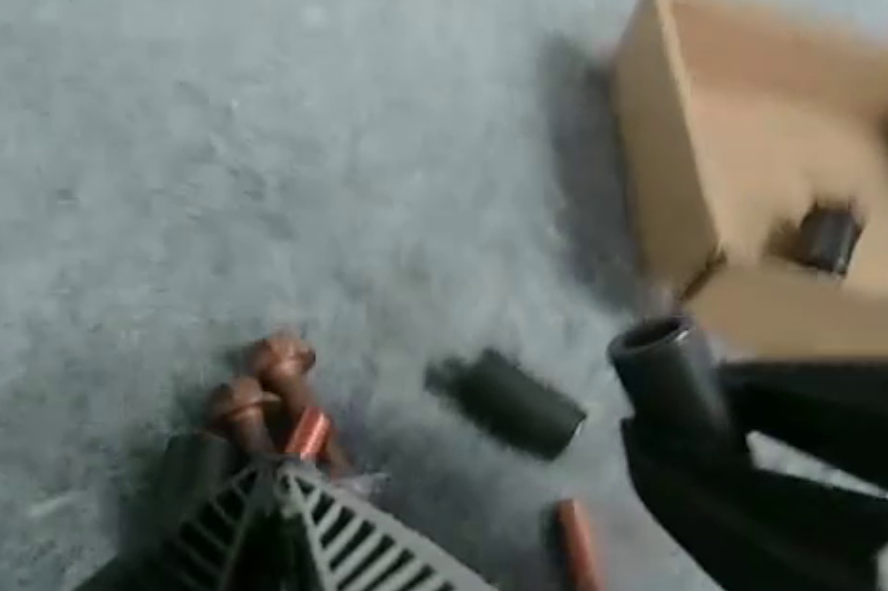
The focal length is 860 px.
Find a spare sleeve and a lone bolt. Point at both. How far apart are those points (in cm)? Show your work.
Spare sleeve: pixel (520, 403), depth ≈ 22.9 cm
Lone bolt: pixel (582, 567), depth ≈ 21.3 cm
Gap in the image plane ≈ 4.2 cm
Depth gap = 22.9 − 21.3 = 1.6 cm
Straight-line distance = √(gap in the image plane² + depth gap²) = √(4.2² + 1.6²) = 4.5 cm
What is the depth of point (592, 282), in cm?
27.9
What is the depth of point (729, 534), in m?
0.139
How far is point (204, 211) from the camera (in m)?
0.260
